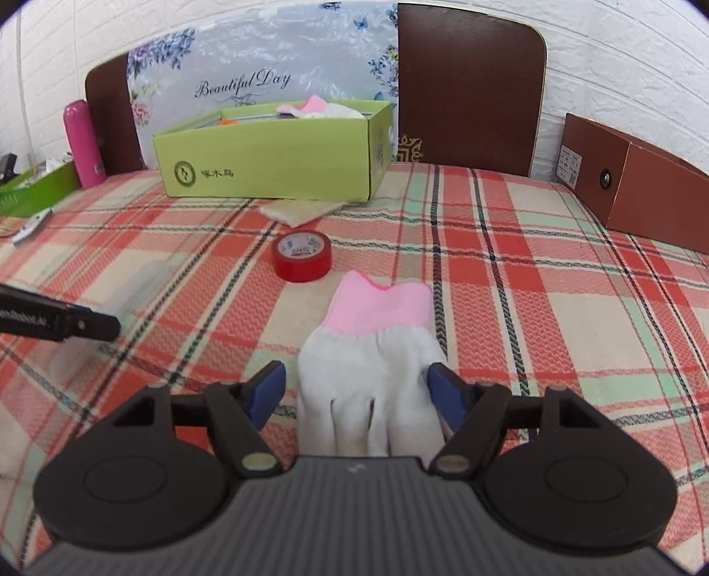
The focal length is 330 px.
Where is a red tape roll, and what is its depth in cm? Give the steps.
Position in the image: (304, 253)
Edges: (273, 257), (331, 255)
Apparent span = √((331 - 273)² + (257 - 255)²) = 58 px
True span ≈ 4.3 cm
Distance from the camera = focal length × true span / apparent span = 330 × 4.3 / 58 = 24.5 cm
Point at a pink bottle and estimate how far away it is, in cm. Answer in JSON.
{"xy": [84, 165], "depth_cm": 46.8}
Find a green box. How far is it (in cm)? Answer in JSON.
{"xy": [266, 154], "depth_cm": 31.3}
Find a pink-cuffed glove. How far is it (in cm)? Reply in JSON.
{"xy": [363, 397], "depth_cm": 14.1}
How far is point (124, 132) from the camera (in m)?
0.480
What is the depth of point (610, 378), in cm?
16.4
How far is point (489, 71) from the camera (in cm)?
35.5
